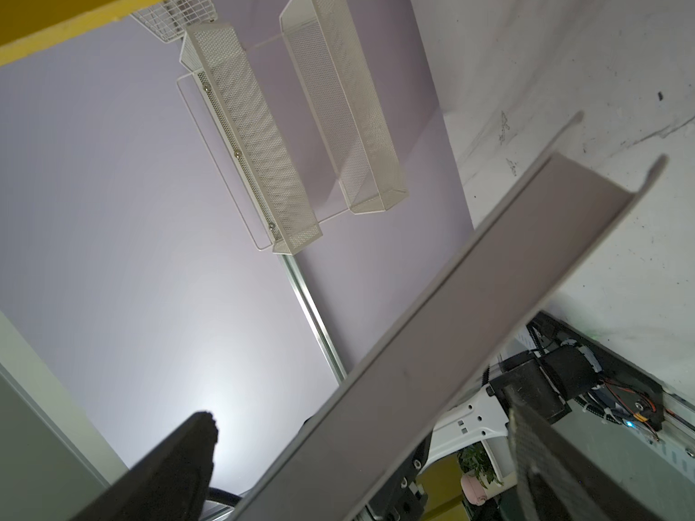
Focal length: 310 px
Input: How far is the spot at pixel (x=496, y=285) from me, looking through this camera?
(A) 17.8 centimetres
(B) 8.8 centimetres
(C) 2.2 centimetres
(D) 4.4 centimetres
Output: B
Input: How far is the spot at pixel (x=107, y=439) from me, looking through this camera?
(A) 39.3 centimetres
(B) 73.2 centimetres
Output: B
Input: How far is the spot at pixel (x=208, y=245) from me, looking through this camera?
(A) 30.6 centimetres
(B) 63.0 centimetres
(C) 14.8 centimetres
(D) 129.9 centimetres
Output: B
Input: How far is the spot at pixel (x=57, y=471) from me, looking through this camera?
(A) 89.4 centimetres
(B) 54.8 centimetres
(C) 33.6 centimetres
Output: A
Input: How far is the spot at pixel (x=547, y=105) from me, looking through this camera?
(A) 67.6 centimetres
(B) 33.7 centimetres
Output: B
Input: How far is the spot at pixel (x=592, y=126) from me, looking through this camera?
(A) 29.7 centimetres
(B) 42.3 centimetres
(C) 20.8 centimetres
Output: A
